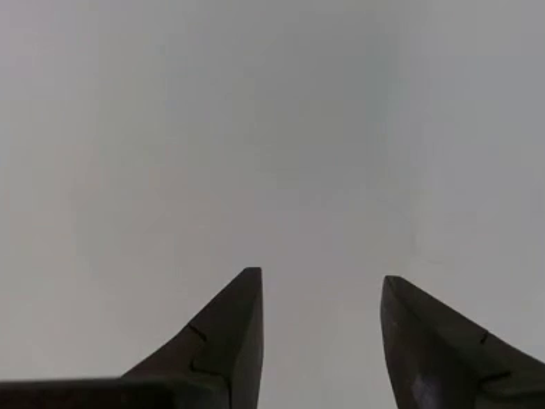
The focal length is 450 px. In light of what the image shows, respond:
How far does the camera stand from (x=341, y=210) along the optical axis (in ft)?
0.59

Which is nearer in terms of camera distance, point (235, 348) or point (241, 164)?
point (235, 348)

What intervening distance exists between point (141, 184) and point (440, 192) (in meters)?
0.12

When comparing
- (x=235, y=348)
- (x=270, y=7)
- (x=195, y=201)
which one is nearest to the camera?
(x=235, y=348)

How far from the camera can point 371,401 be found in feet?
0.68

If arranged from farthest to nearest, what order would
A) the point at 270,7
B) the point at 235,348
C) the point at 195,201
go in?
the point at 195,201, the point at 270,7, the point at 235,348

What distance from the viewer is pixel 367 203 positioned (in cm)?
17.7

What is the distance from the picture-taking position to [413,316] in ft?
0.27

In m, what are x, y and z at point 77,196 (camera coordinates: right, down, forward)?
(-0.090, -0.003, 0.207)

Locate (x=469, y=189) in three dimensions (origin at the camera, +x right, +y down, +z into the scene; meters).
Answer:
(0.073, -0.005, 0.167)

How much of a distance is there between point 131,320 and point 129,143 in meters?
0.09

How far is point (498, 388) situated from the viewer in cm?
5.9

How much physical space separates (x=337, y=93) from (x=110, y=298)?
0.15 meters

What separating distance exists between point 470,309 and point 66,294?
19.2 cm

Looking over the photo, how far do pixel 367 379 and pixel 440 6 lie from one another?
0.16 metres

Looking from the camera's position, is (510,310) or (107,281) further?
(107,281)

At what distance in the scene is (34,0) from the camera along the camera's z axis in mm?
182

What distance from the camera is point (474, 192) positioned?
6.57 inches

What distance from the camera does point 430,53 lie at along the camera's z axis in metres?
0.16

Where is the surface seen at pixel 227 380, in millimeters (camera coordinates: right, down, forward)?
(-6, 24, 61)

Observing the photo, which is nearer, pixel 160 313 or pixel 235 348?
pixel 235 348

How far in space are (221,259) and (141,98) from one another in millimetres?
76

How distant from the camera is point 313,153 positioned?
0.18 metres
